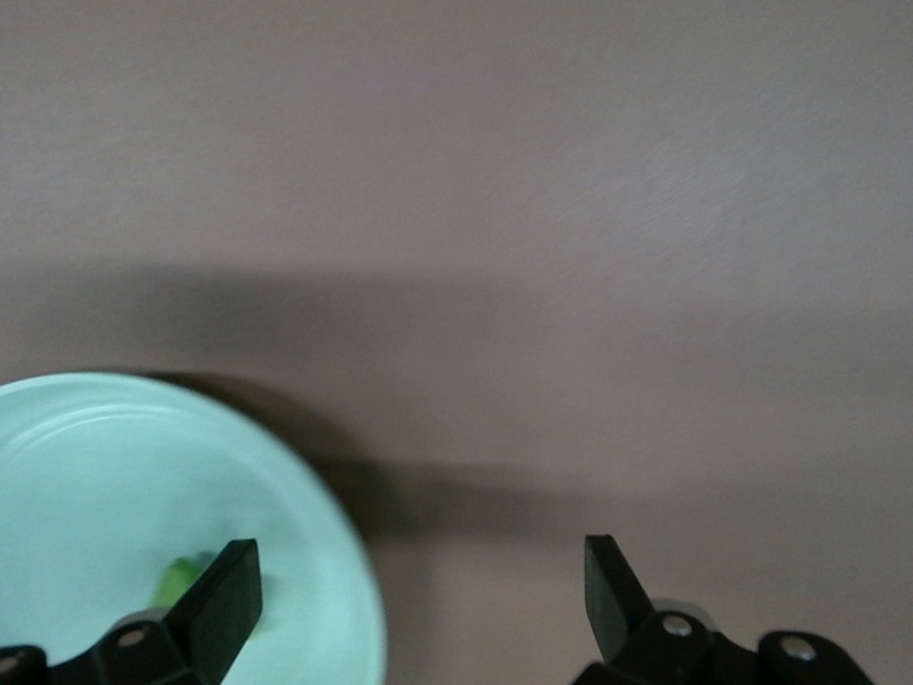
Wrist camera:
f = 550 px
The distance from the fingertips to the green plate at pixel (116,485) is 134 mm.
